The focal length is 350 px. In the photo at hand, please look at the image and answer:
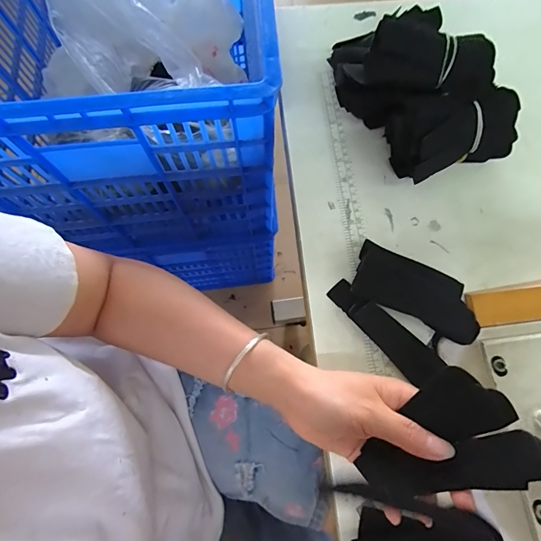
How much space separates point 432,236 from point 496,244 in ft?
0.217

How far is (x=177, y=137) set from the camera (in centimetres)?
44.4

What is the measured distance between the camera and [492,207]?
0.365 metres

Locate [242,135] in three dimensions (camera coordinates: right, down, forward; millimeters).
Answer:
(-34, -169, 437)

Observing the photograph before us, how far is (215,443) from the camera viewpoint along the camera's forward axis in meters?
0.410

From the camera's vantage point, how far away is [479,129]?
33.1 centimetres

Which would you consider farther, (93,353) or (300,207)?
(93,353)

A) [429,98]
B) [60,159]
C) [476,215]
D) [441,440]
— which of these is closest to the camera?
[441,440]

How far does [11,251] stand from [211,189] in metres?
0.354

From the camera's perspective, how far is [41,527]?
0.221 metres

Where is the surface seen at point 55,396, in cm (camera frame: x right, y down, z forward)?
(-13.8, 8.1, 23.1)

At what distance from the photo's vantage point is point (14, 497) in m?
0.202

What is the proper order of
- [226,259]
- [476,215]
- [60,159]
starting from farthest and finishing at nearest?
[226,259]
[60,159]
[476,215]

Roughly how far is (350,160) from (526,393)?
280 millimetres

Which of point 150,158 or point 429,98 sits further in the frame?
point 150,158

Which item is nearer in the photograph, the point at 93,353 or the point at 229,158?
the point at 93,353

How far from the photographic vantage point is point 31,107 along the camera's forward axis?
14.02 inches

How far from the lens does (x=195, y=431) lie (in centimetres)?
41.4

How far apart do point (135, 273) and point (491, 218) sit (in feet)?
1.223

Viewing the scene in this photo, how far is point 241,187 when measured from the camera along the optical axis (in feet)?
1.867

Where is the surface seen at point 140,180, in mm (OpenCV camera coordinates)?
(-188, -130, 512)

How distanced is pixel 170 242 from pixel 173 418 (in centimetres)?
42.5

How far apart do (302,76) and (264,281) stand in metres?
0.758
